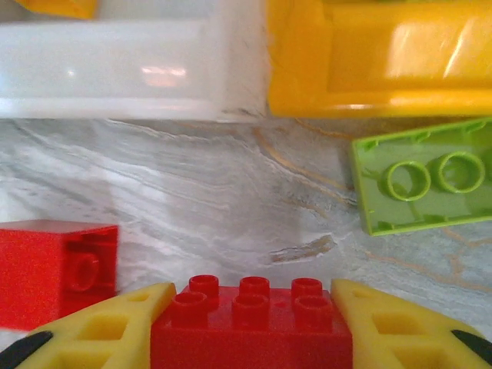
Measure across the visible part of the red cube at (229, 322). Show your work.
Real span ≈ 4.6 cm
Opposite edges: (155, 322), (344, 322)
Apparent span = 344 - 155 = 189 px
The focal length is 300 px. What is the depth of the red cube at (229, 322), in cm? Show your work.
Depth = focal length * real span / apparent span = 300 * 4.6 / 189 = 7.3 cm
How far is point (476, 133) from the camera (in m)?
0.096
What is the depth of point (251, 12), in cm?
6.6
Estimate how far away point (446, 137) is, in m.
0.098
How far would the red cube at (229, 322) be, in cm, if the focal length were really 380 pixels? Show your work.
Depth = focal length * real span / apparent span = 380 * 4.6 / 189 = 9.2 cm
